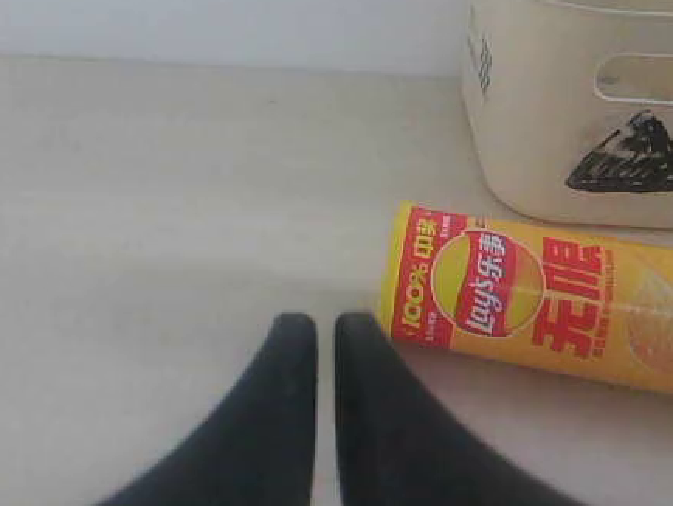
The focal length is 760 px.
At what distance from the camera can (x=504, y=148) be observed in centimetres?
45.0

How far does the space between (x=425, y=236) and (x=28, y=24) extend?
0.487 meters

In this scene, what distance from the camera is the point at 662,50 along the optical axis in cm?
38.1

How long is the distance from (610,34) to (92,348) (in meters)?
0.297

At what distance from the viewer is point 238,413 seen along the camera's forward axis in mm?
86

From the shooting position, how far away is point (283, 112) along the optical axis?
1.935 ft

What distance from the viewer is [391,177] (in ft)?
1.687

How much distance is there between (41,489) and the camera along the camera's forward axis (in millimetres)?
309

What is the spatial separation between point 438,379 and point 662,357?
0.102 metres

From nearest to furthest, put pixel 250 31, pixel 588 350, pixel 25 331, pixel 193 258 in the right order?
pixel 588 350 → pixel 25 331 → pixel 193 258 → pixel 250 31

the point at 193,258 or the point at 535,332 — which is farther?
the point at 193,258

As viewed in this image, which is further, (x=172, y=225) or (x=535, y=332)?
(x=172, y=225)

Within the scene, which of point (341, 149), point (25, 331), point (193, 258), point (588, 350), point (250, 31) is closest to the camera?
point (588, 350)

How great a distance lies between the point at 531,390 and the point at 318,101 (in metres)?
0.325

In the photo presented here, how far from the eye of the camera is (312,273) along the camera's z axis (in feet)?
1.394

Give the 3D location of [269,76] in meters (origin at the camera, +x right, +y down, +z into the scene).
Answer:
(-0.058, -0.151, 0.644)

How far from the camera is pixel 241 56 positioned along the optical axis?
65.9cm

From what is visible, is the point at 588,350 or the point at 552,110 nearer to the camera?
the point at 588,350

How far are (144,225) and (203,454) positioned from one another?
1.290 ft

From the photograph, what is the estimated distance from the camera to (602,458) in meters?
0.333

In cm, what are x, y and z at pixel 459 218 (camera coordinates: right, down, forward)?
(5.4, -1.5, 33.4)

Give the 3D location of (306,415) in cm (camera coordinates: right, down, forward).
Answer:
(-0.3, 1.7, 8.5)

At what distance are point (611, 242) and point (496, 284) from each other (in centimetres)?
5.7
